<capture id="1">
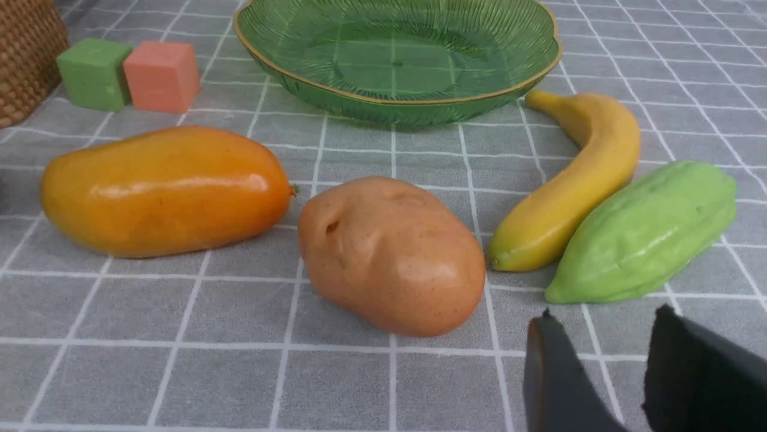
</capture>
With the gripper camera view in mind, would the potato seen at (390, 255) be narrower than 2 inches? Nope
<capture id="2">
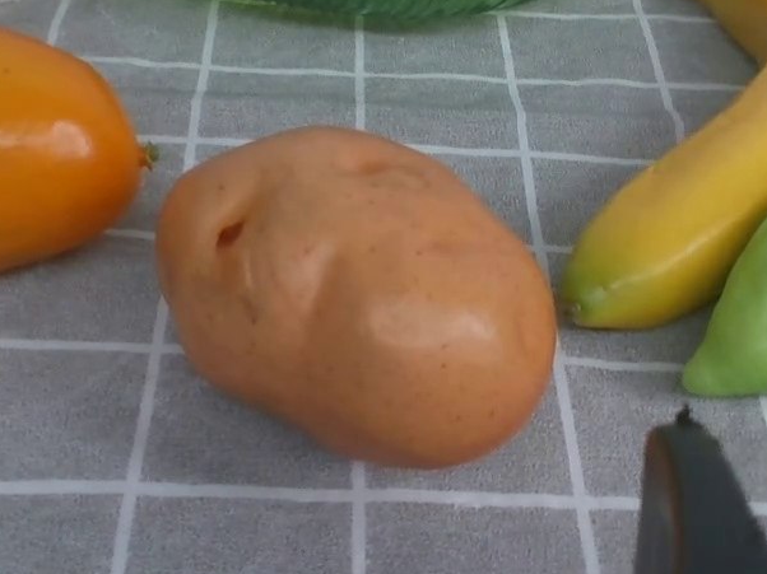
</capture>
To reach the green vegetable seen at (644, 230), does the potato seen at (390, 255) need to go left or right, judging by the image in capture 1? Right
